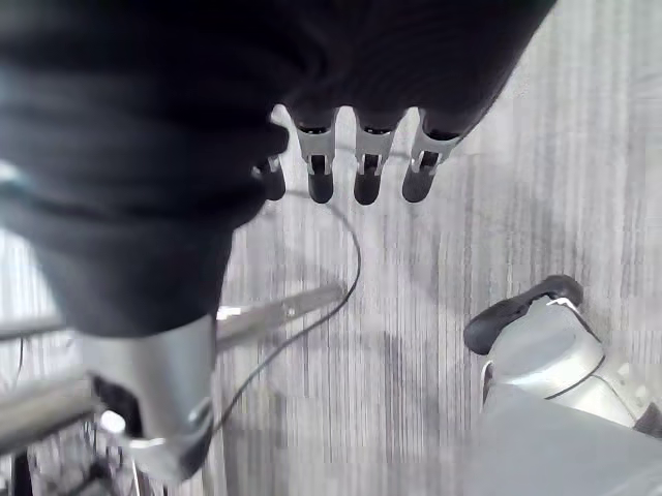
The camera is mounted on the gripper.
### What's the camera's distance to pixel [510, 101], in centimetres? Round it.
Its depth is about 50 centimetres.

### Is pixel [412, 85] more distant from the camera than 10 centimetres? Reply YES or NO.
NO

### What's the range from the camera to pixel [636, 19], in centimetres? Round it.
Pixel [636, 19] sits about 44 centimetres away.

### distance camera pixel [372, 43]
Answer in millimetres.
Maybe 62 millimetres.

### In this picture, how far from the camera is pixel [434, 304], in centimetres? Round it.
That's 56 centimetres.

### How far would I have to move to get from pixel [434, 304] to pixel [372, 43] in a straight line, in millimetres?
approx 547 millimetres

